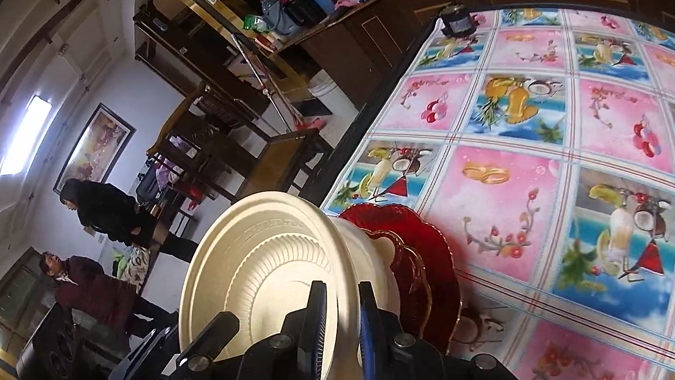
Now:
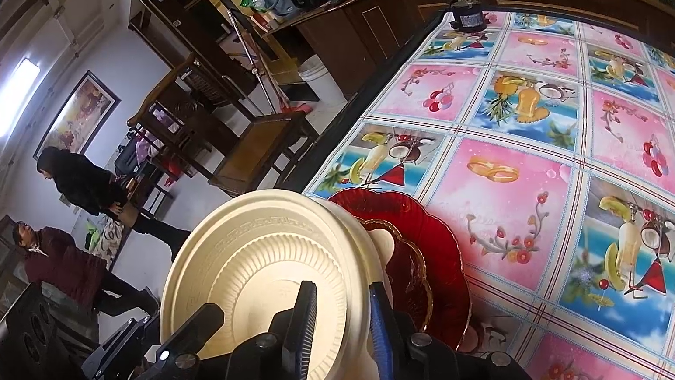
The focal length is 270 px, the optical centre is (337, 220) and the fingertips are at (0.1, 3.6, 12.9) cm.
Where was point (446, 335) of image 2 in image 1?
[444, 330]
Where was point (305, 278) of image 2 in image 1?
[315, 278]
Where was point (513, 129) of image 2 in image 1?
[503, 131]
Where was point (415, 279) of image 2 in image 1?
[417, 280]
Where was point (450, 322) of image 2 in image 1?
[447, 318]
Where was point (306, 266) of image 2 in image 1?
[314, 265]
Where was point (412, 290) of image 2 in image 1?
[414, 291]
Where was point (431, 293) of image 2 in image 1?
[430, 292]
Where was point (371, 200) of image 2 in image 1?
[375, 213]
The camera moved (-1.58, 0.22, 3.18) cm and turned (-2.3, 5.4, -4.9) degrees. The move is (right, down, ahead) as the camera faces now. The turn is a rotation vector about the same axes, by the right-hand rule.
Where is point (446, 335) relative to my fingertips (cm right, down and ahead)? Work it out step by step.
Same point in image 1: (444, 330)
Lens distortion: large, but it has little effect on this depth
With the camera's turn undone = (444, 330) rotated by (2.3, -5.4, 4.9) degrees = (405, 322)
Shift in x = 405 - 446 = -41 px
Pixels from centre = 405 - 337 = 68 px
Depth = (focal length * move right - pixels from centre * move ahead) / shift = (270 * (-1.58) - 68 * 3.18) / (-41) = (-426.6 - 216.24) / (-41) = -642.84 / (-41) = 15.7 cm
Right of the camera: about 7.2 cm
Down from the camera: about 7.7 cm
From the fingertips = (right, down, depth) - fingertips = (7.2, 7.7, 15.7) - (0.1, 3.6, 12.9) = (7.1, 4.1, 2.8) cm
Would closing now pinch that exact spot? no
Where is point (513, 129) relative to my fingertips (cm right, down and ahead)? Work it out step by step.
Same point in image 1: (503, 131)
Lens distortion: too large to triangulate
Estimated depth: about 23.3 cm
Right of the camera: about 18.8 cm
Down from the camera: about -9.7 cm
From the fingertips = (right, down, depth) - fingertips = (18.8, -9.7, 23.3) - (0.1, 3.6, 12.9) = (18.7, -13.3, 10.4) cm
Would closing now pinch that exact spot? no
